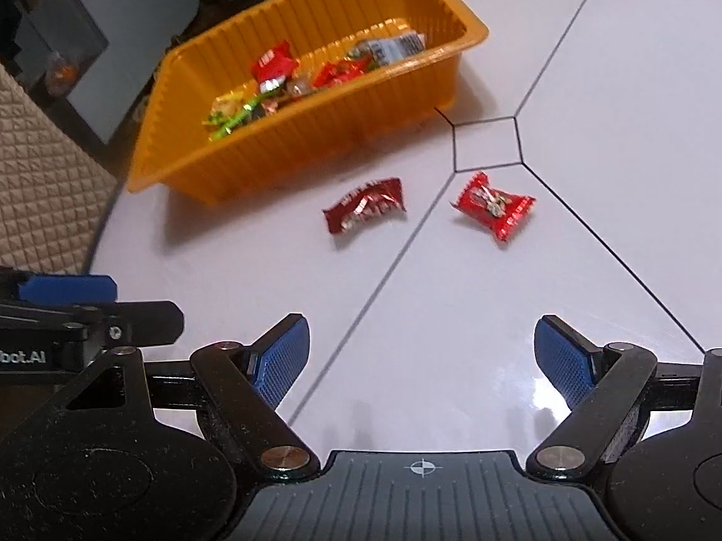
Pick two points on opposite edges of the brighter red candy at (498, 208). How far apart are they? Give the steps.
Real span ≈ 3.9 cm
Opposite edges: (467, 184), (520, 224)
Span in the image = √((520 − 467)² + (224 − 184)²) = 66 px
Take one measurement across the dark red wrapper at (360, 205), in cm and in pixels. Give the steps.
Real span ≈ 5.3 cm
Opposite edges: (325, 219), (402, 191)
Span in the image = √((402 − 325)² + (219 − 191)²) = 82 px
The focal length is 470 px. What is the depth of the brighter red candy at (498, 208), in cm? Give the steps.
Depth = focal length × real span / span in the image = 470 × 3.9 / 66 = 27.8 cm
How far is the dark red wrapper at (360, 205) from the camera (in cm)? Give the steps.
Depth = focal length × real span / span in the image = 470 × 5.3 / 82 = 30.4 cm
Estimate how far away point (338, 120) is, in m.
0.32
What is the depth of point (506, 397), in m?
0.22
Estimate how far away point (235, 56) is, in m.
0.43
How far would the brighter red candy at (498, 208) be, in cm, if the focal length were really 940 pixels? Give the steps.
Depth = focal length × real span / span in the image = 940 × 3.9 / 66 = 55.5 cm
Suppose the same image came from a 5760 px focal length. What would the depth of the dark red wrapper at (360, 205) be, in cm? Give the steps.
Depth = focal length × real span / span in the image = 5760 × 5.3 / 82 = 372.3 cm
